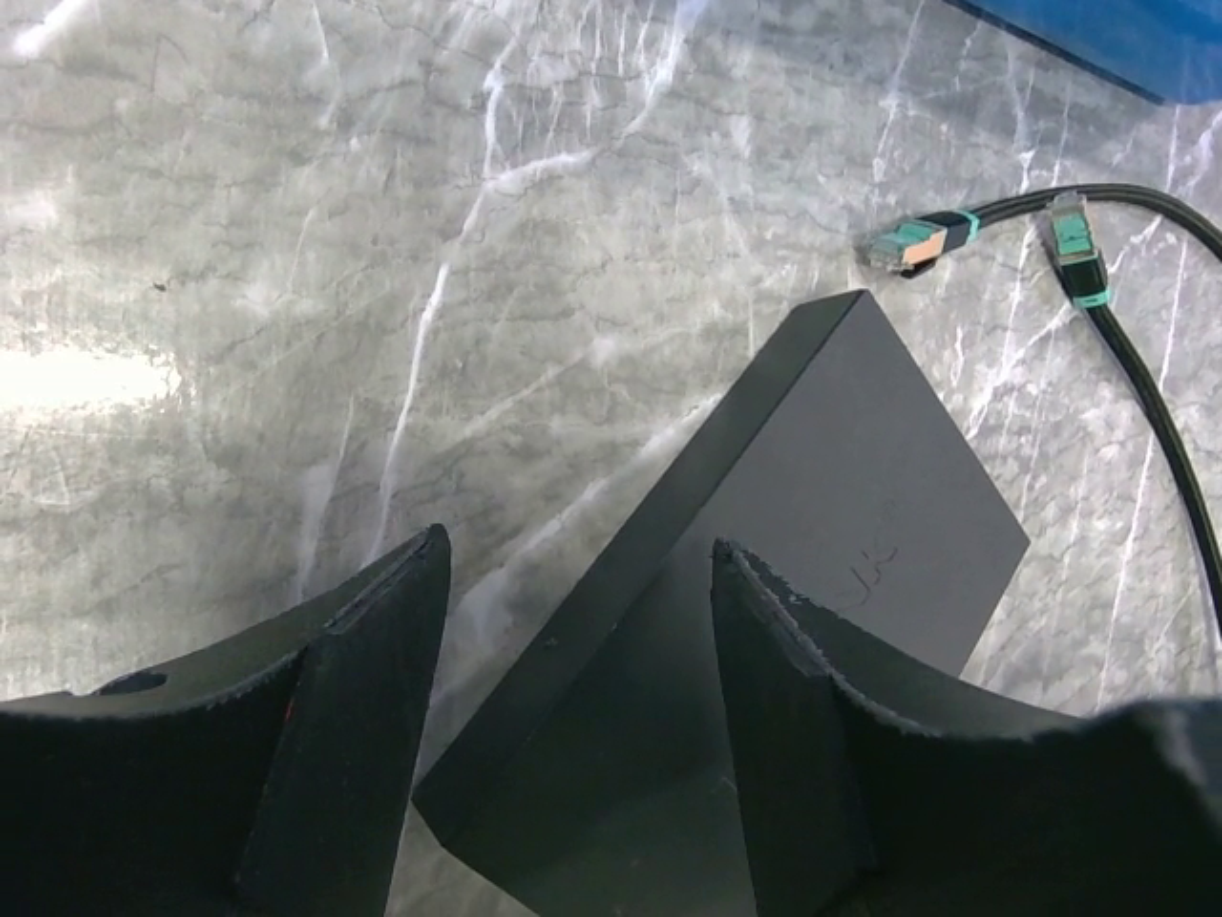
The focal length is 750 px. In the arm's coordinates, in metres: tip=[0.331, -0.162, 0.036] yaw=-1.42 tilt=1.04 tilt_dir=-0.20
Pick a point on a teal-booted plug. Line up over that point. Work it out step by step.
Teal-booted plug: pixel (1079, 266)
Going straight down, the gripper lands at: (529, 546)
Error right in the image: about 0.207 m
Error up in the image: about 0.099 m
Image right, in the arm's axes = (cos(yaw), sin(yaw)) = (cos(-1.42), sin(-1.42)) = (0.150, -0.989)
Image up, in the arm's axes = (-sin(yaw), cos(yaw)) = (0.989, 0.150)
Move = error right * image right + error up * image up = 0.207 * (0.150, -0.989) + 0.099 * (0.989, 0.150) = (0.129, -0.190) m
New position = tip + move = (0.331, -0.162) + (0.129, -0.190) = (0.460, -0.352) m
Length of the move = sqrt(0.129^2 + (-0.190)^2) = 0.230 m
Lined up to begin with (within 0.02 m)? 0.230 >= 0.02, so no
